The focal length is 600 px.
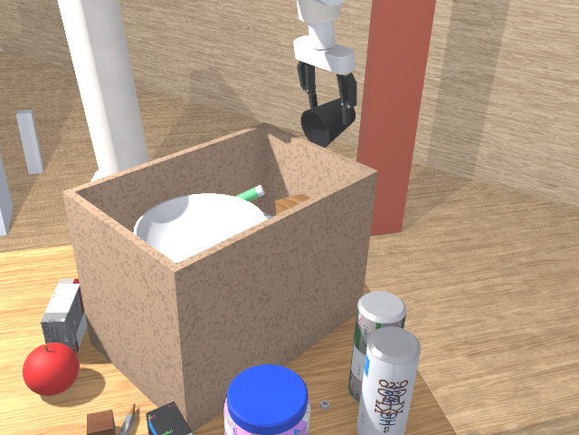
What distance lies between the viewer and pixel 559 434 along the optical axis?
1.740 meters

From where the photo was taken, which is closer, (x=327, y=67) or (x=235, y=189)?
(x=235, y=189)

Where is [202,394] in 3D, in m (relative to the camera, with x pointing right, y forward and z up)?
(-0.093, 0.647, -0.189)

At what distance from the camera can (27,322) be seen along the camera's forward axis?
807 mm

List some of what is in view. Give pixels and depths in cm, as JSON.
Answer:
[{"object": "bowl", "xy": [195, 223], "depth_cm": 73.7}, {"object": "cube", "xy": [100, 423], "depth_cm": 63.8}, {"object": "cup", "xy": [330, 119], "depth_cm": 103.7}, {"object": "jar", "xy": [267, 402], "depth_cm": 55.0}]

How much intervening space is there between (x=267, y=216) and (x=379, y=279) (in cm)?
163.2

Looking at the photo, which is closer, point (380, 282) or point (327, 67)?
point (327, 67)

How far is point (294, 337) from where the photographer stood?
0.739 m

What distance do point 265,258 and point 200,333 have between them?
0.329ft

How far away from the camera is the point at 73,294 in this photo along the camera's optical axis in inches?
29.53

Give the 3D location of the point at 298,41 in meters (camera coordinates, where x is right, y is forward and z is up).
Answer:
(0.015, 1.017, 0.297)

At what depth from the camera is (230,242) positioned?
587 millimetres

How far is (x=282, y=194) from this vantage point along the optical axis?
860 millimetres

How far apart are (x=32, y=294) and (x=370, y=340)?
1.665 ft

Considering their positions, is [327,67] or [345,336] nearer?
[345,336]

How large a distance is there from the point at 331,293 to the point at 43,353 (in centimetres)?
34.1

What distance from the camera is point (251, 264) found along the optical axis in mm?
620

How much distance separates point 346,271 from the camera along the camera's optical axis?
0.770 m
